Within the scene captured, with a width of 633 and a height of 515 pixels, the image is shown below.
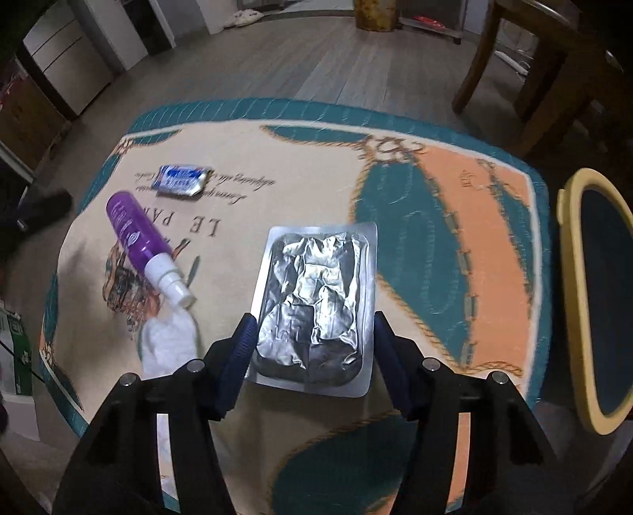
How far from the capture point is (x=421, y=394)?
0.063 m

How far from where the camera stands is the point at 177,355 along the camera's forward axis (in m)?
0.132

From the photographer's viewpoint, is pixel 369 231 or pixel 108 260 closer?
pixel 369 231

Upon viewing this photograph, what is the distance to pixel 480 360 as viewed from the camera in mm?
109

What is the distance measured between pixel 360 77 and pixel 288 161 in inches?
24.27

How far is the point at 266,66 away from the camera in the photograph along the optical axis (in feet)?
2.113

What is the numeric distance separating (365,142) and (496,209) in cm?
11.1

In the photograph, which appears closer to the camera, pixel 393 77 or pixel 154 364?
pixel 154 364

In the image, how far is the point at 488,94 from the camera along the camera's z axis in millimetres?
505

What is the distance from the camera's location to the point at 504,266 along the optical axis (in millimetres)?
123

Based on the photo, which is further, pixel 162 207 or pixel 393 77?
pixel 393 77

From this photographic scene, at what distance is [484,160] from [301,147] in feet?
0.488

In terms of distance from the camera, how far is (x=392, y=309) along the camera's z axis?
12.9cm

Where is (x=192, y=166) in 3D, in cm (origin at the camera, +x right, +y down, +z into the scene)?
(-10.9, -8.3, 18.6)

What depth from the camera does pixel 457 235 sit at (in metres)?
0.135

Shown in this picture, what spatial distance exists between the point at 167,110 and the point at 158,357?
0.279 metres

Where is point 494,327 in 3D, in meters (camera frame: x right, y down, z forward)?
(0.109, 0.041, 0.113)
